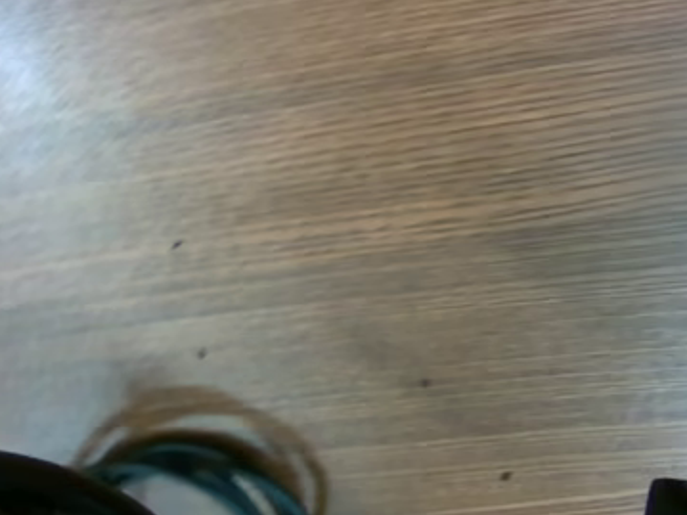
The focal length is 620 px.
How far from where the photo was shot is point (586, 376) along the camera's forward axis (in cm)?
22.9

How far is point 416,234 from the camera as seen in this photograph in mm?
215

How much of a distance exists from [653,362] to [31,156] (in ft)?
0.767

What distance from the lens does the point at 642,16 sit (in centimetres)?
18.7

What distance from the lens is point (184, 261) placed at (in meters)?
0.225

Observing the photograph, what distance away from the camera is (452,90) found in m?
0.199

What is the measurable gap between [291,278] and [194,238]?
37 millimetres

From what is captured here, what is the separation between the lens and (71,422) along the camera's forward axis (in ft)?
0.827

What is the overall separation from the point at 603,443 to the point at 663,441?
2.3cm

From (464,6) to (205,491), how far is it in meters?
0.205

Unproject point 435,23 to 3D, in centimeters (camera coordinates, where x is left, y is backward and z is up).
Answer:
(-2.8, -19.3, 7.2)

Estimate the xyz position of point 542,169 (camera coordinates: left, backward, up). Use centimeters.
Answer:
(-6.6, -20.5, 2.9)

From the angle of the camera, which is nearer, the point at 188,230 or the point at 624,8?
the point at 624,8

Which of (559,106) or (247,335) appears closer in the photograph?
(559,106)

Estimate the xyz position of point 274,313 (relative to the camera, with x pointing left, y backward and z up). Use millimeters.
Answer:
(25, -229, -21)

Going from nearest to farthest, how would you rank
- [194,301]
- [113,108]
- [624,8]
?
1. [624,8]
2. [113,108]
3. [194,301]

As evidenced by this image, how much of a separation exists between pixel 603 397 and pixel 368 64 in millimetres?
150

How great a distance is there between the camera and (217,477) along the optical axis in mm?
248

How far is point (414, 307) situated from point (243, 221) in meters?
0.068

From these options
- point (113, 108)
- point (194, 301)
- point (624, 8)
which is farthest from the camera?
point (194, 301)

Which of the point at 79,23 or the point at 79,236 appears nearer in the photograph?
the point at 79,23

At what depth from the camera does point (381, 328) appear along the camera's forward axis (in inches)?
8.98

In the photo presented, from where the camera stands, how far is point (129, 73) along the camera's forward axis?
0.670ft
